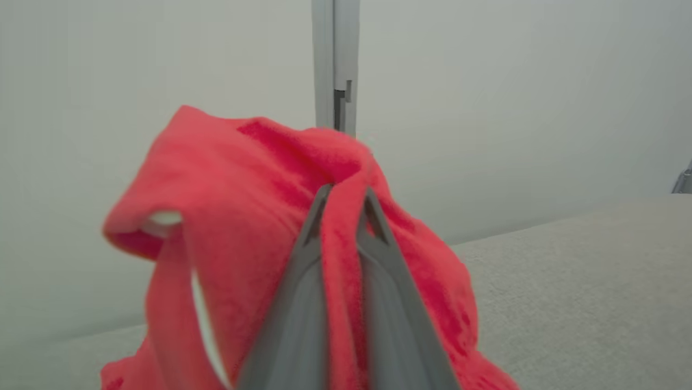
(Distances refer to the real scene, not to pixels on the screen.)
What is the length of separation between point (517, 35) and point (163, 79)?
54.7 cm

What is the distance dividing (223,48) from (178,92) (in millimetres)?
82

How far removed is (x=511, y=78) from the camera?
565 millimetres

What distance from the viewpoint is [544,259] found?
0.352 meters

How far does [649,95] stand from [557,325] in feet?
2.274

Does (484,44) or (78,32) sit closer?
(78,32)

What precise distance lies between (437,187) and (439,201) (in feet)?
0.110

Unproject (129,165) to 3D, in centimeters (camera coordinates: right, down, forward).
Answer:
(-29.4, -4.0, 45.4)

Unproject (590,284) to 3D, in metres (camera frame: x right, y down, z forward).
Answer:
(0.232, 0.085, 0.312)

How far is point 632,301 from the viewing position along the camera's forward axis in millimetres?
290

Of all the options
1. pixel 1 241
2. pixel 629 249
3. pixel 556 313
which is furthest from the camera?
pixel 1 241

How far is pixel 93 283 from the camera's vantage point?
51.9 cm

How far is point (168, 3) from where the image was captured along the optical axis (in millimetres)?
385

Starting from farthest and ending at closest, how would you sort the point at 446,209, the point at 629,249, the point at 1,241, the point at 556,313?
the point at 446,209 → the point at 1,241 → the point at 629,249 → the point at 556,313

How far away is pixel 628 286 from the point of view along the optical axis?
307 mm

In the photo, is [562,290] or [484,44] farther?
[484,44]

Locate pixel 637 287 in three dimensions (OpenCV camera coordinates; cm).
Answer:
(27.5, 8.8, 30.5)

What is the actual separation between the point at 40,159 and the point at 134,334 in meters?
0.294

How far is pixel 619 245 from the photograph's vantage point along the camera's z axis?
0.367 meters

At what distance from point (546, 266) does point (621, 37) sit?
1.799 ft

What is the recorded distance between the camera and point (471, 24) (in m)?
0.505

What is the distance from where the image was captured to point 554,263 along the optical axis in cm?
34.4

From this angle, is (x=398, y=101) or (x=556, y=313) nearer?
(x=556, y=313)
